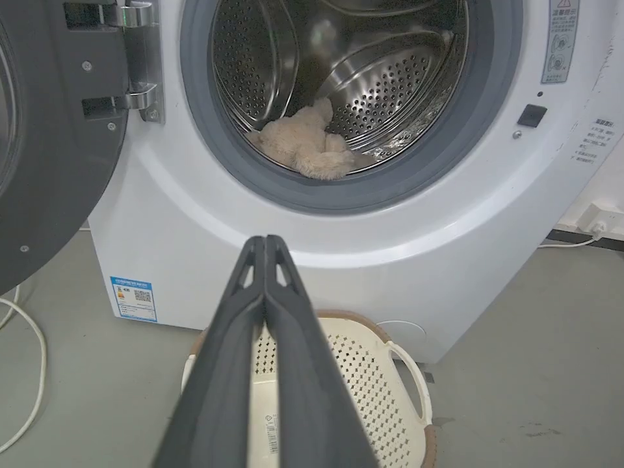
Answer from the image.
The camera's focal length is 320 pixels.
- Could you estimate how far the point at (129,172) is from the camera, in meters?
- 0.364m
- What's the range from the camera to the point at (305,38), in meters?
- 0.628m
- What's the camera depth reading for the point at (174,301), in meters?
- 0.514m
- I want to know how far the point at (61,286) is from the camera. (Unit: meters)
- 0.601m
- does the camera sit more than 0.5m from the point at (499,37)
- no
